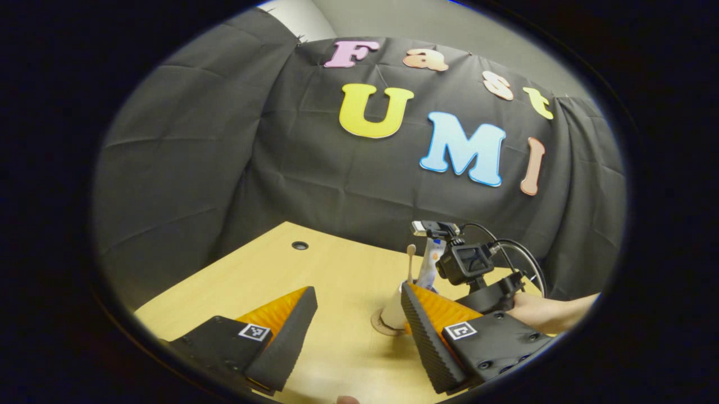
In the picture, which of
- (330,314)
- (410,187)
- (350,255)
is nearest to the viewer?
(330,314)

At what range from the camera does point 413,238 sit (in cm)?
84.0

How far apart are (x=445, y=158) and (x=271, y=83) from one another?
119.4 cm

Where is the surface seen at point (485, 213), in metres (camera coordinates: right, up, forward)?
(0.634, -0.037, 0.746)

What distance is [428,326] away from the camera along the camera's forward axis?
75 mm

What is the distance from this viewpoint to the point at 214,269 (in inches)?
13.85

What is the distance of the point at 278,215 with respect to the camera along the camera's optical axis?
94.5 centimetres

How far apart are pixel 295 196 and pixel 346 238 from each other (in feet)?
1.208

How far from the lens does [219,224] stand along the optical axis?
803 millimetres

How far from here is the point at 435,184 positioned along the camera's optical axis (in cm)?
78.7

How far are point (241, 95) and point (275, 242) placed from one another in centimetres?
93.5

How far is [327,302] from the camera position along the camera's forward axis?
1.274 feet

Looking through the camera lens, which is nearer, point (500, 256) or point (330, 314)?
point (330, 314)

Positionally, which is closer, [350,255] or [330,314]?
[330,314]

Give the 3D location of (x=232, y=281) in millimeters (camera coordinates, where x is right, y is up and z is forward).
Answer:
(-331, -222, 341)

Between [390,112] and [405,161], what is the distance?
298 mm

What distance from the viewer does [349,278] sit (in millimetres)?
515

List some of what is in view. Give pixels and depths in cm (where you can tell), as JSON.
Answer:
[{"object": "toothbrush", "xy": [410, 253]}, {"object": "round tan coaster", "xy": [380, 327], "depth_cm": 32.4}]
